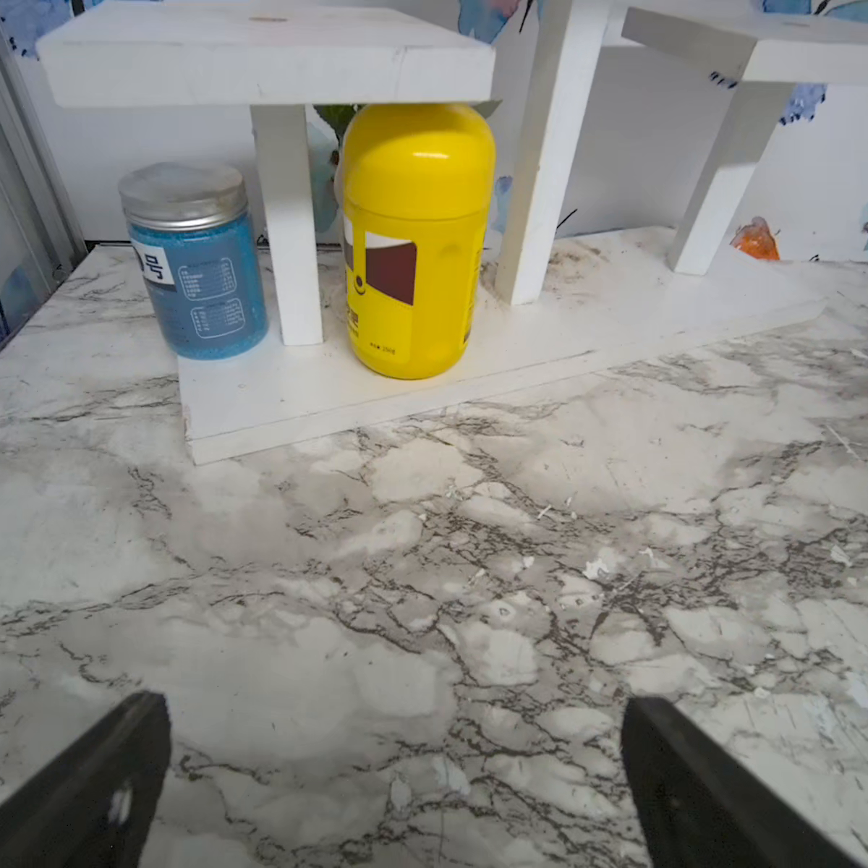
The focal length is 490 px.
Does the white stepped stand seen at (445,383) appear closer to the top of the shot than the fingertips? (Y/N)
Y
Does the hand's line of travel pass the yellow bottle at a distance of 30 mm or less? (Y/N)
N
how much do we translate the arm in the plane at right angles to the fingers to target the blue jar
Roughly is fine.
Left: 101 mm, up: 53 mm
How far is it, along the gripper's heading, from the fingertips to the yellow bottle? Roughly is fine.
172 mm
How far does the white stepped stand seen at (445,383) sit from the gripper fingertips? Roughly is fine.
202 mm
